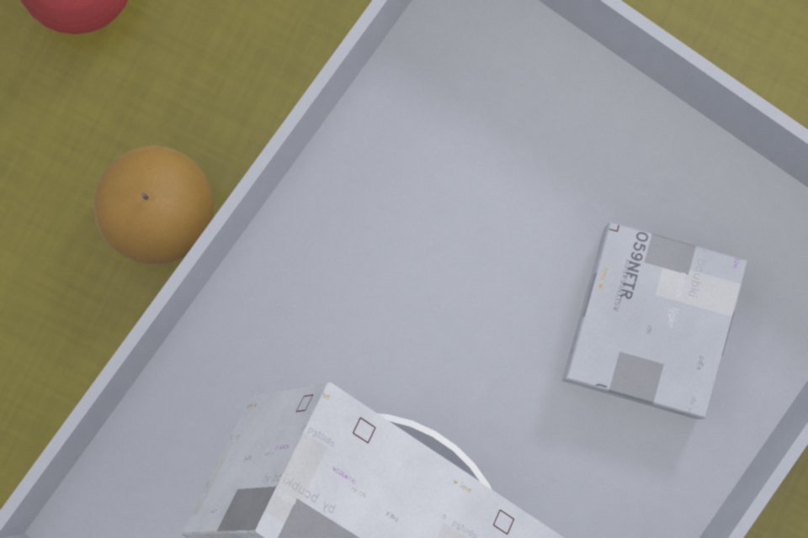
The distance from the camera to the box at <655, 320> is 93 cm.
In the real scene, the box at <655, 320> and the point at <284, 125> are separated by 21 cm, point to point.
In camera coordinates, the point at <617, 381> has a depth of 93 cm.
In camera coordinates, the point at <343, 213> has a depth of 97 cm.
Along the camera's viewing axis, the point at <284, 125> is 90 cm out.
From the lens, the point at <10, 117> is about 97 cm away.
